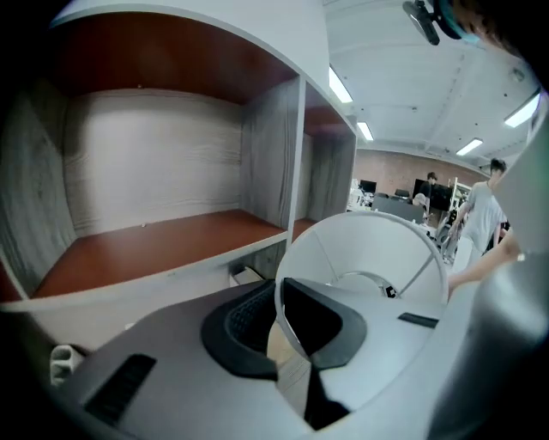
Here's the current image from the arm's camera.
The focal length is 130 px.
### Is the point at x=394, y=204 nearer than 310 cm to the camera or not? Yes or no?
Yes

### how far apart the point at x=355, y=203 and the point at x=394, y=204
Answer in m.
0.785 m

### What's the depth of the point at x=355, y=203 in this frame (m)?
2.531 m

